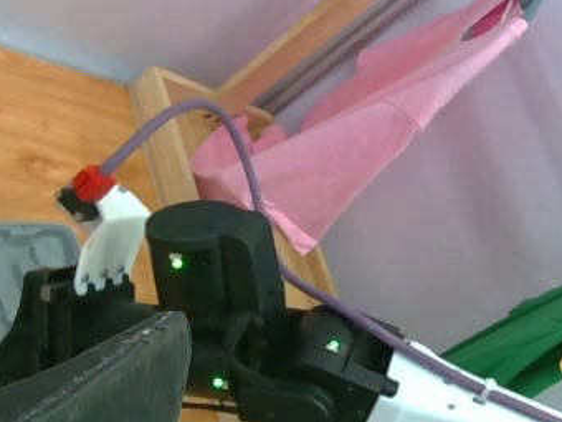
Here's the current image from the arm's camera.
**Tell me the distance from the viewpoint to the point at (222,404). Report lengths in centimeters.**
40.9 centimetres.

**What's the camera depth reading for the point at (420,404), in centimeters?**
Estimated at 35.8 centimetres.

**For this photo, is the point at (202,354) or the point at (55,404) closer to the camera?**
The point at (55,404) is nearer.

**how far is it the point at (202,354) to the point at (93,57)
Report lengths in centimeters.**
Looks like 58.5 centimetres.

